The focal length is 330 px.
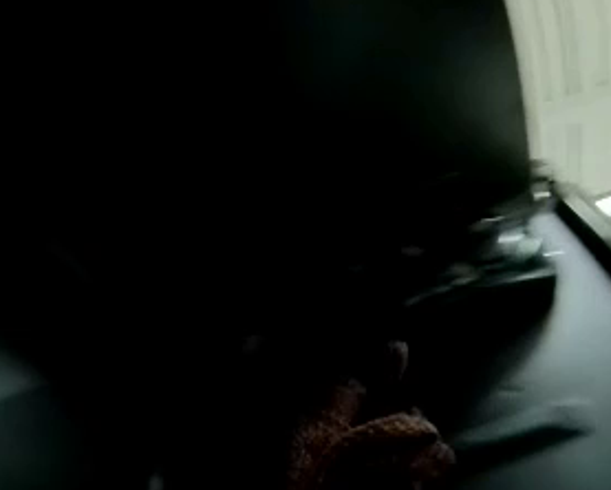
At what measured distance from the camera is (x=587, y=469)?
0.09 metres

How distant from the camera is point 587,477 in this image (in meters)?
0.09

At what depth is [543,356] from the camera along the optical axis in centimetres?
13.8

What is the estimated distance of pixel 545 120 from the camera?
183.3 centimetres

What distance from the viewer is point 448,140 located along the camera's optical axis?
17.5 cm

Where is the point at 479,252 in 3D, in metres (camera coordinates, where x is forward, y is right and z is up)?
(0.163, 0.090, -0.001)

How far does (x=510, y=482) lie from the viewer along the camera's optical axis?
102mm

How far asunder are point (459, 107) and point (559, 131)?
7.769ft

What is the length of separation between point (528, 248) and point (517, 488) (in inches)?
4.80

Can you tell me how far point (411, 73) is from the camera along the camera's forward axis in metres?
0.15

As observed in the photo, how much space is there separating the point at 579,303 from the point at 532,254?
0.04 metres

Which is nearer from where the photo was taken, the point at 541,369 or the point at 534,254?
the point at 541,369

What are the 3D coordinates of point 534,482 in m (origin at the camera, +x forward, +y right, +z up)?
(0.097, 0.098, -0.093)

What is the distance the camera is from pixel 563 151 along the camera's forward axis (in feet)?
6.32

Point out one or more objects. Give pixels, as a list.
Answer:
- bunched reddish-brown cloth (356, 446)

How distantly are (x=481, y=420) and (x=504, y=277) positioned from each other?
0.236 feet
